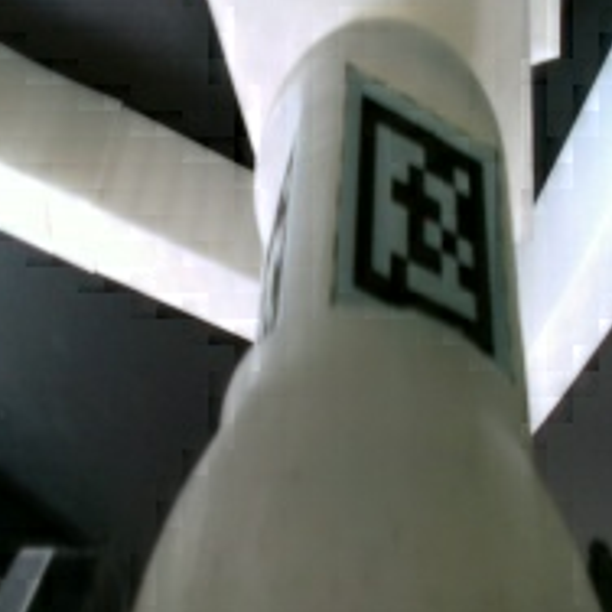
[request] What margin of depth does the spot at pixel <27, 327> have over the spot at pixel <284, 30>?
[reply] Just about 16.1 cm.
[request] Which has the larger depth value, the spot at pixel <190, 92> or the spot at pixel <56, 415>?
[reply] The spot at pixel <56, 415> is more distant.
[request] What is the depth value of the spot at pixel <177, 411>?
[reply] Around 28.2 cm.
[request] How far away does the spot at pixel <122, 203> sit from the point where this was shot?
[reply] Around 17.7 cm.
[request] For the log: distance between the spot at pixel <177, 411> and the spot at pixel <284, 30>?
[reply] roughly 20.3 cm
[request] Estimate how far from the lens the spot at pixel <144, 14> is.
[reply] 17.5 cm or so.
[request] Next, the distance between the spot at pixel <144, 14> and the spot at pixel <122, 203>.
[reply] Around 3.6 cm, point to point.
